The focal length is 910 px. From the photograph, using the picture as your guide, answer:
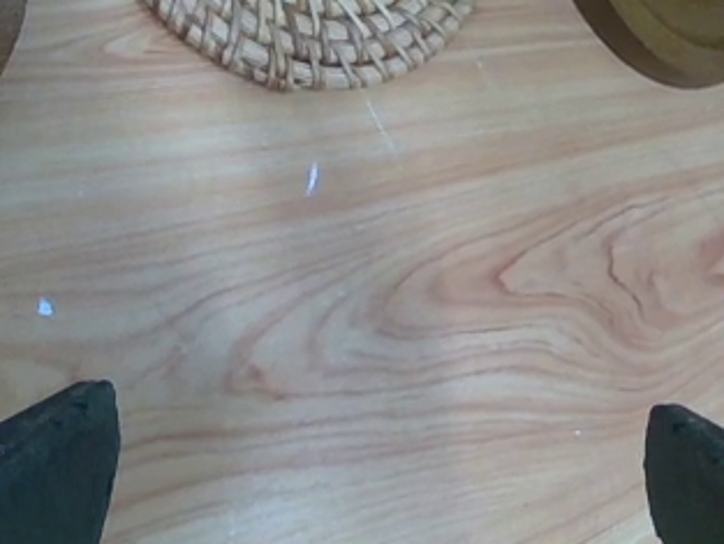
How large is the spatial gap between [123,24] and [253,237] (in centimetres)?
5.0

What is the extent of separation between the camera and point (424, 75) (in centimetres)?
22.1

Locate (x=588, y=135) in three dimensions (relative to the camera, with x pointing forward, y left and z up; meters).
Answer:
(0.248, -0.062, 0.037)

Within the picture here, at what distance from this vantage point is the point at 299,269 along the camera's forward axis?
0.657 feet

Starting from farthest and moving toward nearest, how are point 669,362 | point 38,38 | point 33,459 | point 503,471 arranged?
point 669,362, point 503,471, point 38,38, point 33,459

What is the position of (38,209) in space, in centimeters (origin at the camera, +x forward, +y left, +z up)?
(17.2, 6.1, 1.2)

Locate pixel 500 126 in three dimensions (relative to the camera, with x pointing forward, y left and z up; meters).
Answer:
(0.232, -0.036, 0.037)

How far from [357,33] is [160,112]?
1.93 inches

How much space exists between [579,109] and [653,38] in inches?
1.18

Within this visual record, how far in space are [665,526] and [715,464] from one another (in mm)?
24

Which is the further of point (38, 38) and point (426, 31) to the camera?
point (426, 31)

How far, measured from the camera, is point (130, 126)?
18.2 cm

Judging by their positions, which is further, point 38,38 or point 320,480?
point 320,480

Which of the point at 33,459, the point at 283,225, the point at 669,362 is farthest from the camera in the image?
the point at 669,362

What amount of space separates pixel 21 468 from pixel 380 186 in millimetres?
120

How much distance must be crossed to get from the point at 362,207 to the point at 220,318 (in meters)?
0.04

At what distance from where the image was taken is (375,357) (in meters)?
0.21

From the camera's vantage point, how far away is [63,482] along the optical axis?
125mm

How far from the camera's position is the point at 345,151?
8.19 inches

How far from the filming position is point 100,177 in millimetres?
179

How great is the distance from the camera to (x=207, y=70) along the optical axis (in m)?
0.19

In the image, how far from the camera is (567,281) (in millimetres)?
241

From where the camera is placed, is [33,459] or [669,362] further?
[669,362]
